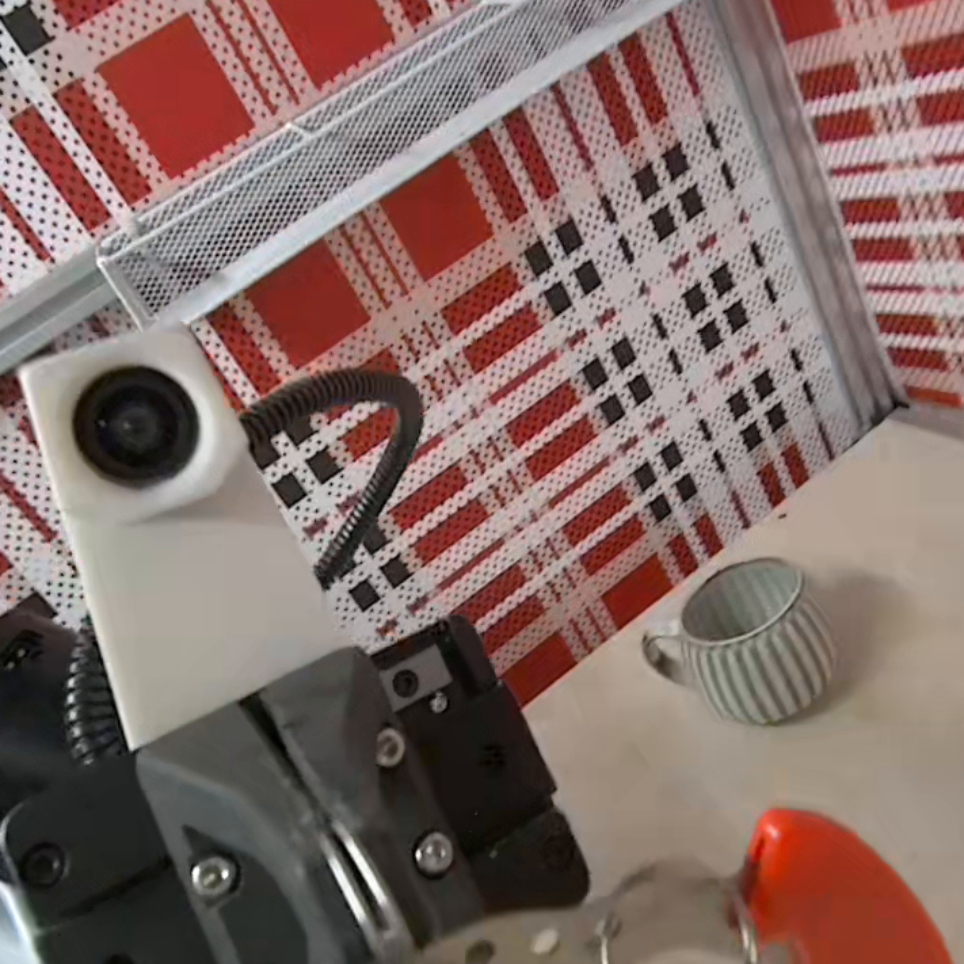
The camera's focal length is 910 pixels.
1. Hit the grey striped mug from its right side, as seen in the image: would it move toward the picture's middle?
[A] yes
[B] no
[A]
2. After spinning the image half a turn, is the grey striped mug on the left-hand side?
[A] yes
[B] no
[A]
